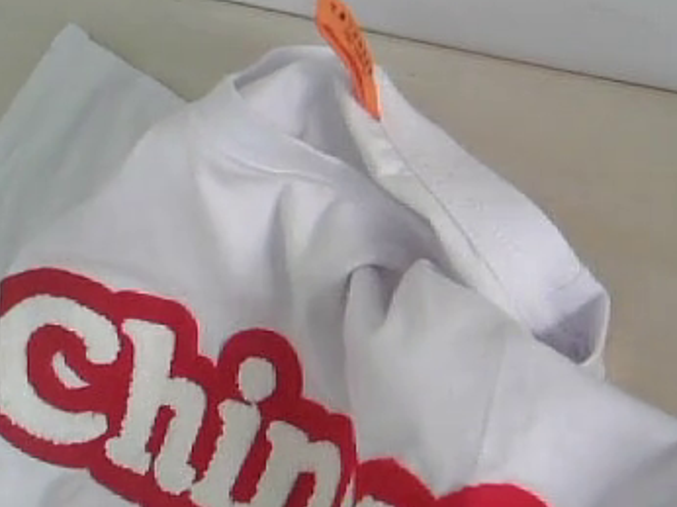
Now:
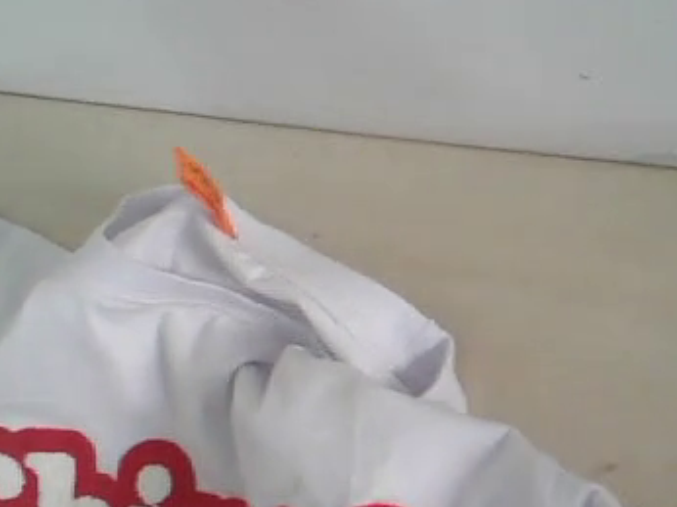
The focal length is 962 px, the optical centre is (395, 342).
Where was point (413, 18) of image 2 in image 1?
out of view
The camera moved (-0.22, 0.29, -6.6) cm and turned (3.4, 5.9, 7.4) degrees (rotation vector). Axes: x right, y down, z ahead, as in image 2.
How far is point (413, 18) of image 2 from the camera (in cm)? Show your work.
Match in image 1: out of view, so can't triangulate
Depth by eye ≈ 32.9 cm
